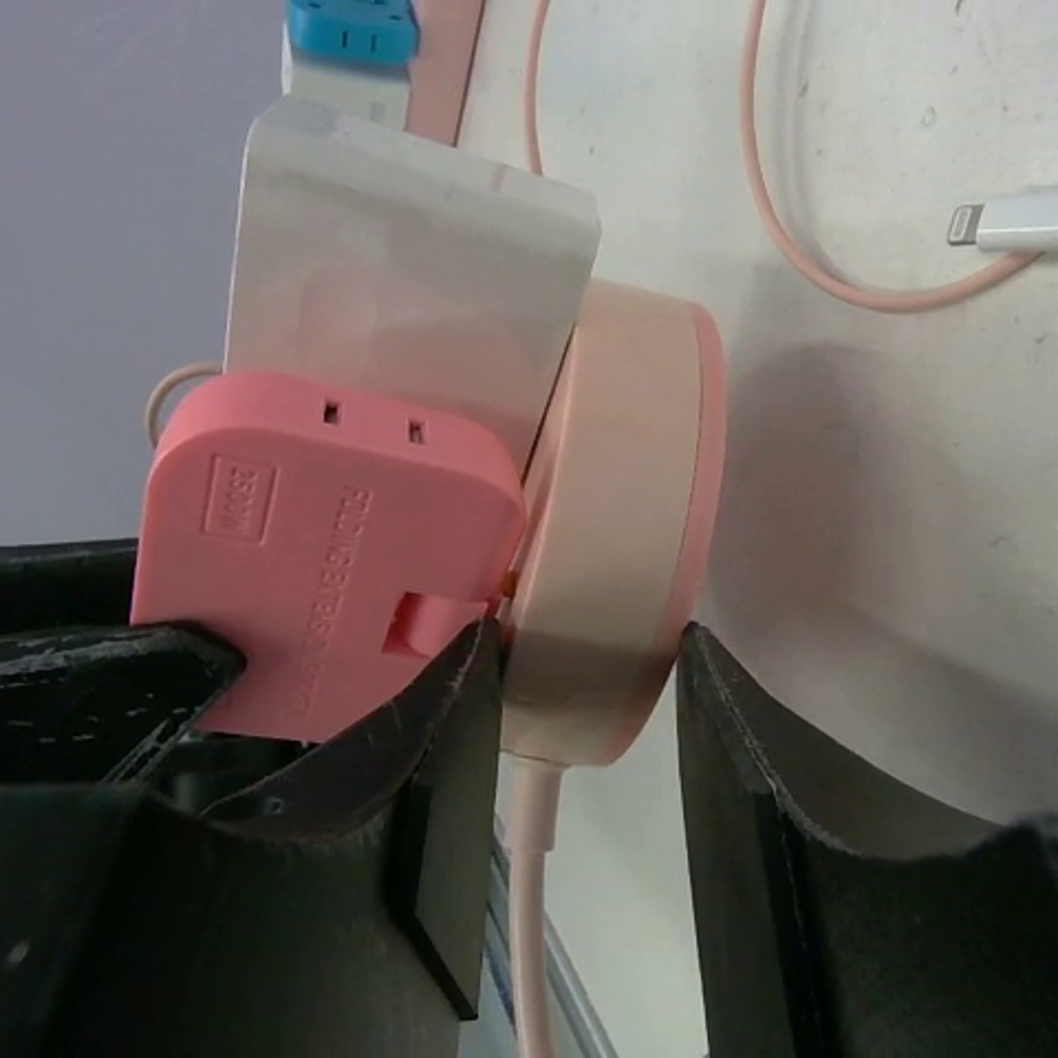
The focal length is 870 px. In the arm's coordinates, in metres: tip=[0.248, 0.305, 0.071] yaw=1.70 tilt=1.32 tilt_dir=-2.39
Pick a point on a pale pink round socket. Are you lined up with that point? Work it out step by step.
Pale pink round socket: pixel (622, 497)
Where the gripper would land if lowered straight down: (591, 647)
Offset right in the image: about 0.014 m
Offset up in the image: about 0.024 m
Image right, in the arm's axes = (cos(yaw), sin(yaw)) = (cos(1.70), sin(1.70)) = (-0.129, 0.992)
Image up, in the arm's axes = (-sin(yaw), cos(yaw)) = (-0.992, -0.129)
Move = offset right * image right + offset up * image up = 0.014 * (-0.129, 0.992) + 0.024 * (-0.992, -0.129) = (-0.026, 0.011) m
Goal = tip + move = (0.248, 0.305) + (-0.026, 0.011) = (0.222, 0.316) m
Length of the move = sqrt((-0.026)^2 + 0.011^2) = 0.028 m
Lined up (within 0.02 m)? 0.028 >= 0.02, so no
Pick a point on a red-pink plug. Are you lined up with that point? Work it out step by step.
Red-pink plug: pixel (327, 552)
Where the gripper would land if lowered straight down: (591, 647)
Offset right in the image: about -0.001 m
Offset up in the image: about 0.015 m
Image right, in the arm's axes = (cos(yaw), sin(yaw)) = (cos(1.70), sin(1.70)) = (-0.129, 0.992)
Image up, in the arm's axes = (-sin(yaw), cos(yaw)) = (-0.992, -0.129)
Move = offset right * image right + offset up * image up = -0.001 * (-0.129, 0.992) + 0.015 * (-0.992, -0.129) = (-0.015, -0.003) m
Goal = tip + move = (0.248, 0.305) + (-0.015, -0.003) = (0.233, 0.302) m
Length of the move = sqrt((-0.015)^2 + (-0.003)^2) = 0.015 m
Lined up (within 0.02 m)? 0.015 < 0.02, so yes
